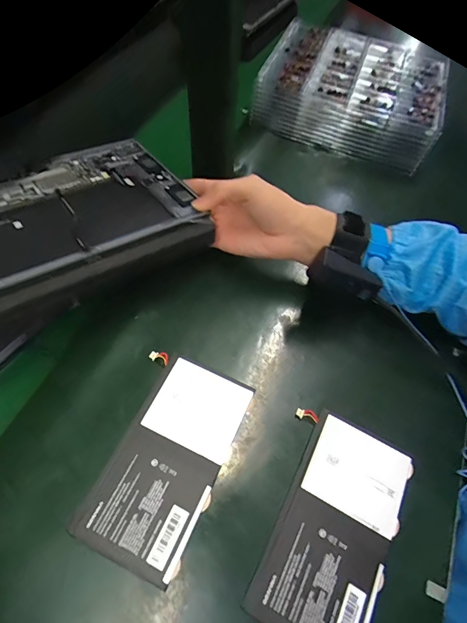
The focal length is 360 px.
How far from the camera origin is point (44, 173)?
1.253ft

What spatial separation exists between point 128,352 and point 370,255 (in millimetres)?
262

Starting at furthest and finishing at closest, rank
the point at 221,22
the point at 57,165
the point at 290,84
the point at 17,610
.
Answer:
the point at 290,84 > the point at 57,165 > the point at 221,22 > the point at 17,610

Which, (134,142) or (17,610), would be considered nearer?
(17,610)

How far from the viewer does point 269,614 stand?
0.272 meters

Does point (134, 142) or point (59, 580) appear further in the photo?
point (134, 142)

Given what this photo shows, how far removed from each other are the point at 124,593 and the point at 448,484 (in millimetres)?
292

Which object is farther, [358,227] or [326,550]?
[358,227]

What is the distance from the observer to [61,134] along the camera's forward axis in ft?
2.513

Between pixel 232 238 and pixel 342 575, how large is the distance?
0.319 meters

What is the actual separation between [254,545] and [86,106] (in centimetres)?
82.0

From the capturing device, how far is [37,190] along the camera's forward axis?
0.362 metres

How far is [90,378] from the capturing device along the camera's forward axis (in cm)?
35.2

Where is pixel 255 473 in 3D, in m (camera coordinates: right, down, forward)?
(0.019, 0.142, 0.319)

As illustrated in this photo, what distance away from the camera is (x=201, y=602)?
274mm

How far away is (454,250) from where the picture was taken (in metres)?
0.349

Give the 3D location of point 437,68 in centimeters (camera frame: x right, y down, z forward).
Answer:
(27.7, -33.1, 49.3)

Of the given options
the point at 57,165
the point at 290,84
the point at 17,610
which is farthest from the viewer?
the point at 290,84

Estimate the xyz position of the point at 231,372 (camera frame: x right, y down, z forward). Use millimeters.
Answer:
(-2, 61, 367)

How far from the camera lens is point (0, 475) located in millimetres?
303

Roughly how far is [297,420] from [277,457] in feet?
0.130

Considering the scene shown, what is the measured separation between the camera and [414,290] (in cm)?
36.6

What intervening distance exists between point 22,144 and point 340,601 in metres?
0.917
